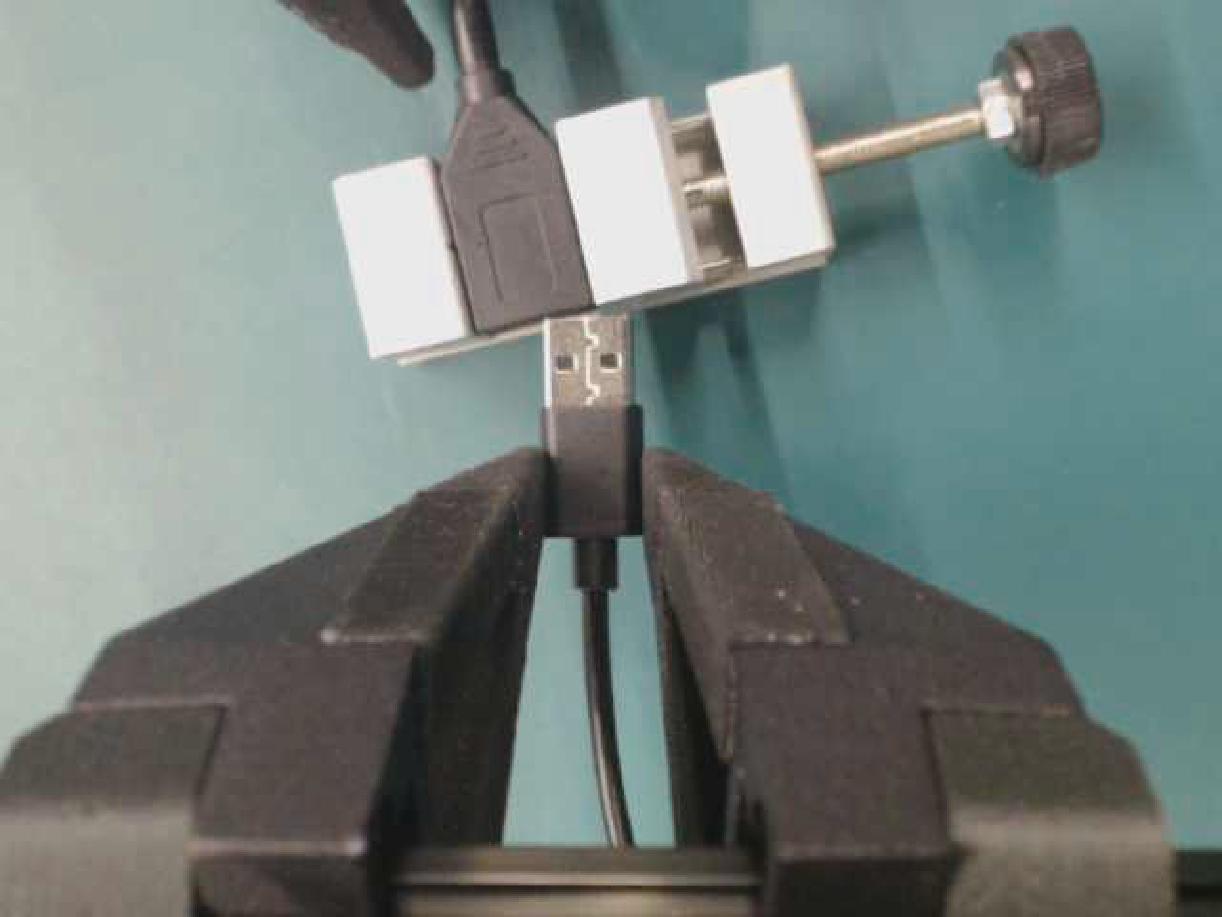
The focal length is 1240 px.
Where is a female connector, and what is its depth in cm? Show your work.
Position in the image: (512, 228)
Edge pixels: (439, 176), (556, 148)
Size in pixels = sqrt((556 - 439)^2 + (176 - 148)^2) = 120 px
Real size: about 1.5 cm
Distance from the camera = focal length * real size / size in pixels = 1240 * 1.5 / 120 = 15.5 cm
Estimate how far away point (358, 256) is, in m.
0.16
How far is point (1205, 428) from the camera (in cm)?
16.5
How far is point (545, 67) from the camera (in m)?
0.17
